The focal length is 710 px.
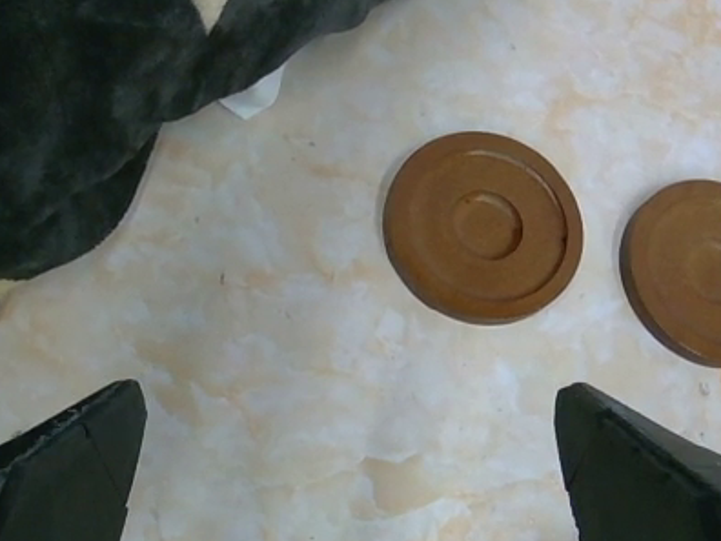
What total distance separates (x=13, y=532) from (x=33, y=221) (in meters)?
0.194

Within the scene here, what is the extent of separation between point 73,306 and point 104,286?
0.018 meters

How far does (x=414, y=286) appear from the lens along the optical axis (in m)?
0.369

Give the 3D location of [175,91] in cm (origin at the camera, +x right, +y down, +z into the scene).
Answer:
(-7.3, -7.0, 28.4)

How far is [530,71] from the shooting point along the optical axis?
436 millimetres

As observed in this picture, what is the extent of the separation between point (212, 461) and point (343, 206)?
5.85 inches

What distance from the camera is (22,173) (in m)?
0.242

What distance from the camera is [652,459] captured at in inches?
3.96

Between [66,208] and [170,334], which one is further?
[170,334]

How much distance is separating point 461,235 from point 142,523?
0.214 metres

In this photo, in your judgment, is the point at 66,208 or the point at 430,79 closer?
the point at 66,208

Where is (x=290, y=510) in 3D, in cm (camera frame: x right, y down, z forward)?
(-3.3, 11.3, 32.7)

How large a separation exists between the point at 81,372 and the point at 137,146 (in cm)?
11.2

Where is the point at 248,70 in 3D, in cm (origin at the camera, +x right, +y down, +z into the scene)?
(-4.9, -8.7, 31.5)

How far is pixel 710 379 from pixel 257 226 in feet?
0.847

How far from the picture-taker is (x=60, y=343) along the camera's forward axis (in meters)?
0.336

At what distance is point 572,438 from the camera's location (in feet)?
0.451

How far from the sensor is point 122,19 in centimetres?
22.7

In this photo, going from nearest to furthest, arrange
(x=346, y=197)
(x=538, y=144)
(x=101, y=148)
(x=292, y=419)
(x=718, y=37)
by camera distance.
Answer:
(x=101, y=148)
(x=292, y=419)
(x=346, y=197)
(x=538, y=144)
(x=718, y=37)

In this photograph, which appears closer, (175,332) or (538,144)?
(175,332)

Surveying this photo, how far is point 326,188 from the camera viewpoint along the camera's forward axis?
38.7cm

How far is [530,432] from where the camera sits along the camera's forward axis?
359 millimetres

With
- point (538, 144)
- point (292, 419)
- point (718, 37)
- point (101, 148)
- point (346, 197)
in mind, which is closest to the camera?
point (101, 148)
